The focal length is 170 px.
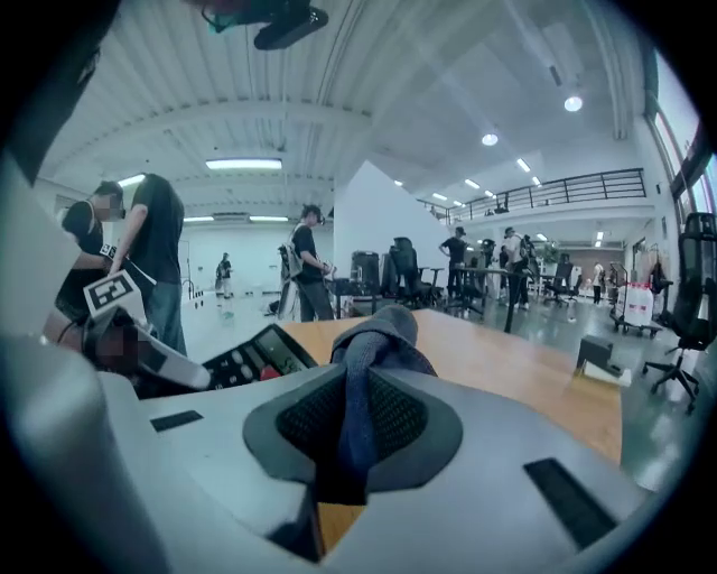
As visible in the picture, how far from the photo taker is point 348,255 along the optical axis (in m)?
3.497

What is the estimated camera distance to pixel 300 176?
3.085 metres

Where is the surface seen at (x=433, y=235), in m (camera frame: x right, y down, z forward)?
(2.264, -1.450, 4.840)

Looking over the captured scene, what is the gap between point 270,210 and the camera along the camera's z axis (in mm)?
4373

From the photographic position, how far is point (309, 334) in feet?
2.172

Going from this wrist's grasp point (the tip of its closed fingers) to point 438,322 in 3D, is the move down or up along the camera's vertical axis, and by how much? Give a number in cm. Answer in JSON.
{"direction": "down", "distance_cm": 14.8}

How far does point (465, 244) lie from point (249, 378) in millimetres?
4002

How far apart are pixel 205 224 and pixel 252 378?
6743mm

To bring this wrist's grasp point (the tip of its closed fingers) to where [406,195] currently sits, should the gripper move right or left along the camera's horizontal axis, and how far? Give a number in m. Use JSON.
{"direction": "right", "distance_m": 1.320}

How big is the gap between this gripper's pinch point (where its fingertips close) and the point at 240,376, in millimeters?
138

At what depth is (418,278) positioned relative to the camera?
85.08 inches

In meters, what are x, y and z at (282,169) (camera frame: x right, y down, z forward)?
(-1.487, -2.214, 2.771)

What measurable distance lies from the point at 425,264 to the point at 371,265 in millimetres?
1989

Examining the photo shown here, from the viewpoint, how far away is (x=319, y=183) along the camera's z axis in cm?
328.4

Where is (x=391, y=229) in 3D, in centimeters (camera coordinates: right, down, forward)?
(80.2, -133.7, 403.1)

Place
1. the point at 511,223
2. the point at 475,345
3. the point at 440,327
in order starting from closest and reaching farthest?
the point at 475,345 → the point at 440,327 → the point at 511,223

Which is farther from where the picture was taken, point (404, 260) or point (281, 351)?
point (404, 260)

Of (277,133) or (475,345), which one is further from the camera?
(277,133)

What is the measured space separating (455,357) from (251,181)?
4171 mm

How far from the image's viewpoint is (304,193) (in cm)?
384.8

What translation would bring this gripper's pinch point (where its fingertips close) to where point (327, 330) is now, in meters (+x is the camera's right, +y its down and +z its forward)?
(-0.130, 0.151, 0.608)

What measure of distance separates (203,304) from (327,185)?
3.366m

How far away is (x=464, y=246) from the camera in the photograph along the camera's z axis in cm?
321.9

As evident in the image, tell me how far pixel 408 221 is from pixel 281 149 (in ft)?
11.417

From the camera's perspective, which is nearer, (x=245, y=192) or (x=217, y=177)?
(x=217, y=177)

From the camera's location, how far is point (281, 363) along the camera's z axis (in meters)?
0.173

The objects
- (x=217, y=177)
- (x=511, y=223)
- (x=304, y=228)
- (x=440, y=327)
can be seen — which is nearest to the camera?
(x=440, y=327)
